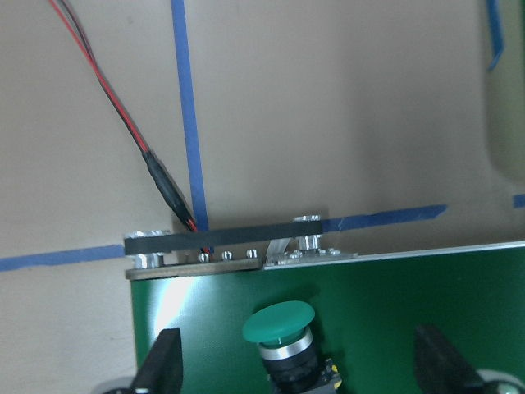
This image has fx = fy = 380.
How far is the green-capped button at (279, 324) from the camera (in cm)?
21.6
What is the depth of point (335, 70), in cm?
29.6
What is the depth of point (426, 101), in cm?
29.5
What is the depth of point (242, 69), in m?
0.296
